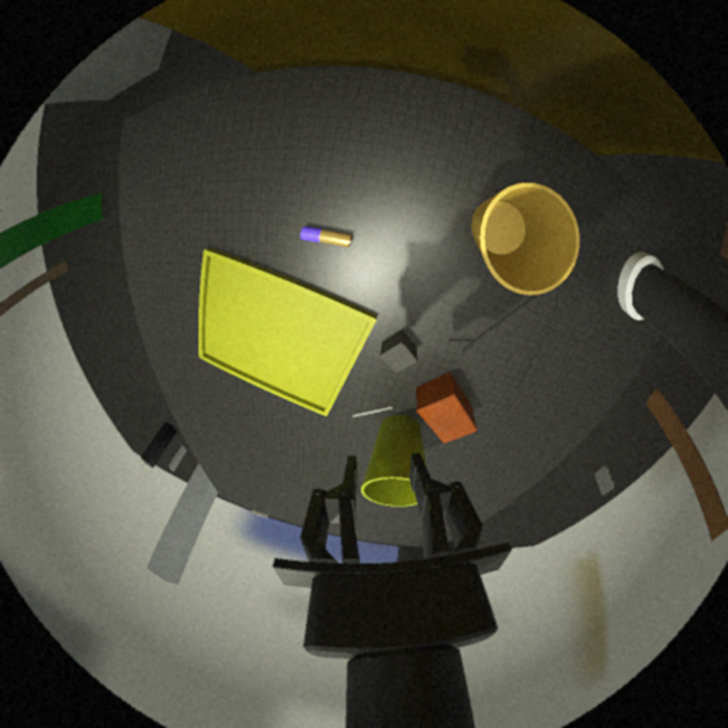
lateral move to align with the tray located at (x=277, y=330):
Left 0.124 meters
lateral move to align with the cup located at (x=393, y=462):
Right 0.022 meters
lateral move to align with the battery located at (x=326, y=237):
Left 0.050 meters
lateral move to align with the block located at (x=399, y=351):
Right 0.025 meters
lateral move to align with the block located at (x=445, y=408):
Right 0.084 meters
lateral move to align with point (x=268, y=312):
Left 0.132 meters
